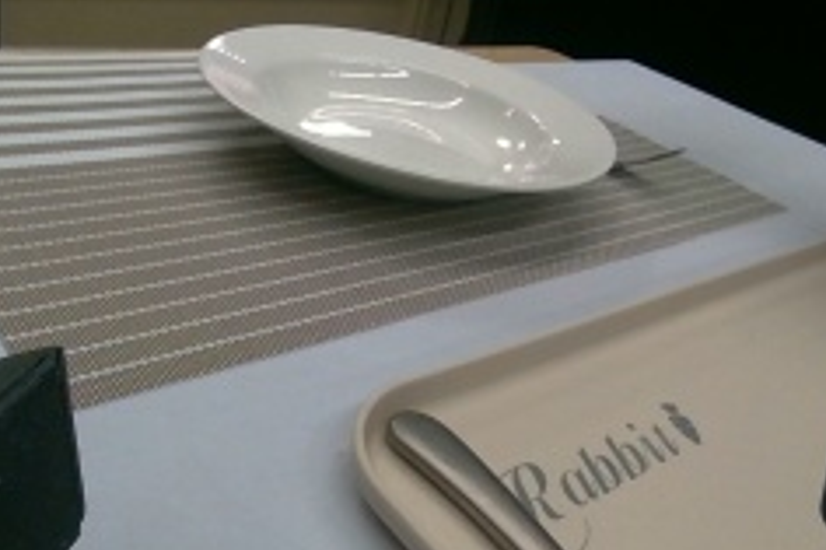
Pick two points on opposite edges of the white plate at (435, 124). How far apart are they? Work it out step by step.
Physical size ≈ 19.7 cm
Edges: (204, 72), (610, 162)
Apparent size = sqrt((610 - 204)^2 + (162 - 72)^2) = 416 px
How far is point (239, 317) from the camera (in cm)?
26.2
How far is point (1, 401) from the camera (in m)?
0.075
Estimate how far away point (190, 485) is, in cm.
19.8
